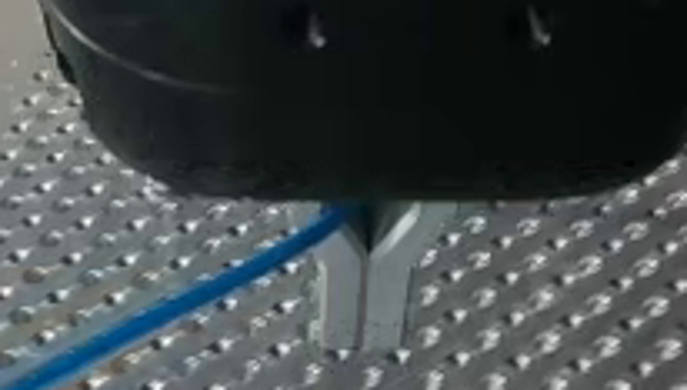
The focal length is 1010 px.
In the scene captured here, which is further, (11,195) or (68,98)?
(68,98)

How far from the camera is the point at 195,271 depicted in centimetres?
36.7

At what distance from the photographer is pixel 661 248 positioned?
1.278ft

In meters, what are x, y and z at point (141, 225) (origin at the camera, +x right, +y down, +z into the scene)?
(-0.078, 0.012, 0.388)

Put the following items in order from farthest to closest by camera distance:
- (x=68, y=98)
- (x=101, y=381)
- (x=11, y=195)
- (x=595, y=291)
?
(x=68, y=98) > (x=11, y=195) > (x=595, y=291) > (x=101, y=381)

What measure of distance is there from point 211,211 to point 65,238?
57mm

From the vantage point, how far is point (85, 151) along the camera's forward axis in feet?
1.379

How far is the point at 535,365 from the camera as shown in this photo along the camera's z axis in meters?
0.339

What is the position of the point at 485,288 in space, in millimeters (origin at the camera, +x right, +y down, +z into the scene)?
(51, 34, 367)

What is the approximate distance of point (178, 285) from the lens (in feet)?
1.185

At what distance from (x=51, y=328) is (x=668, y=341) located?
0.211 metres

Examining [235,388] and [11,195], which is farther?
[11,195]

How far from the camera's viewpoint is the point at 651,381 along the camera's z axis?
0.336m

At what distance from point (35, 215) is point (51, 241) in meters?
0.015

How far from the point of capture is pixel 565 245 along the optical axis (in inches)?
15.23

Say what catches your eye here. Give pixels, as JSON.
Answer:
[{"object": "cable", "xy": [51, 375]}]

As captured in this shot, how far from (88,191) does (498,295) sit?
166 millimetres

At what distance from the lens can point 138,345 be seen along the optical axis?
337 millimetres
